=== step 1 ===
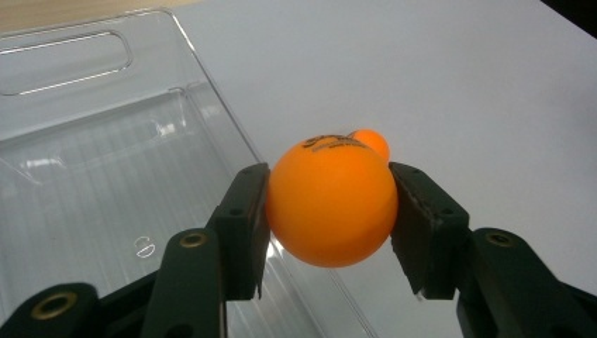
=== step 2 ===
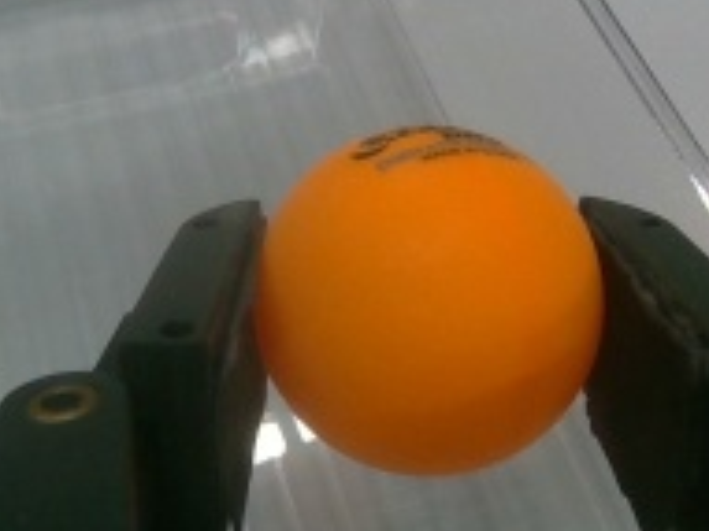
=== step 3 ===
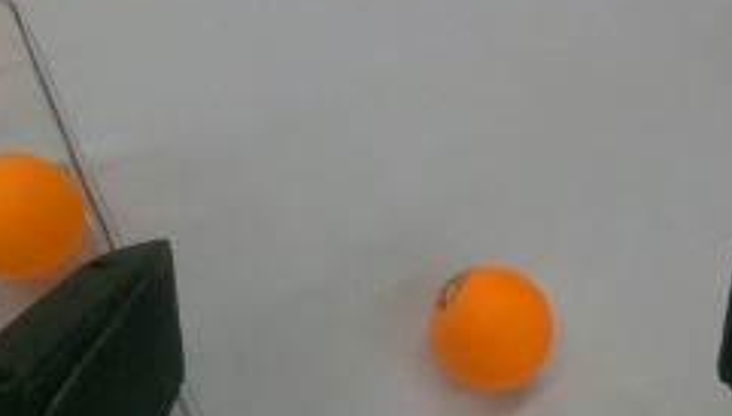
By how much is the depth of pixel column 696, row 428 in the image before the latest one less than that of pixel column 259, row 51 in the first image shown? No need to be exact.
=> 246 mm
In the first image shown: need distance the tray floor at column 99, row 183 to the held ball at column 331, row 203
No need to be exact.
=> roughly 212 mm
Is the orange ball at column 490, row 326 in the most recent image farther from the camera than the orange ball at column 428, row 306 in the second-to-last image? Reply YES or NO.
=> YES
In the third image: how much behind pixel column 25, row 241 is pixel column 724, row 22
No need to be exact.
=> roughly 162 mm
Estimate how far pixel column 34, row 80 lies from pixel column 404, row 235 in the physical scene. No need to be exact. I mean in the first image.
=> roughly 314 mm
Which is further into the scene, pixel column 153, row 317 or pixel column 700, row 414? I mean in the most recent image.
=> pixel column 700, row 414
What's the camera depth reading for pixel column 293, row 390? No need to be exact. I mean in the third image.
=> roughly 213 mm
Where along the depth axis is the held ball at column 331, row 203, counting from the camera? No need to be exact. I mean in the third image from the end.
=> roughly 70 mm
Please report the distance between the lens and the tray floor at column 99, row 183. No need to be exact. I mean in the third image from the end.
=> roughly 218 mm
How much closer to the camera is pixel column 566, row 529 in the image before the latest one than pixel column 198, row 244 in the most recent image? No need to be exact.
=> 63 mm
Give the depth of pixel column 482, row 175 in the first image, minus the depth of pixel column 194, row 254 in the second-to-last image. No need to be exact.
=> 199 mm
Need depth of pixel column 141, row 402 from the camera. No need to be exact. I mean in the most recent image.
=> roughly 82 mm
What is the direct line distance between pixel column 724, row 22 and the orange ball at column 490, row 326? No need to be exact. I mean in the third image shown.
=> roughly 269 mm
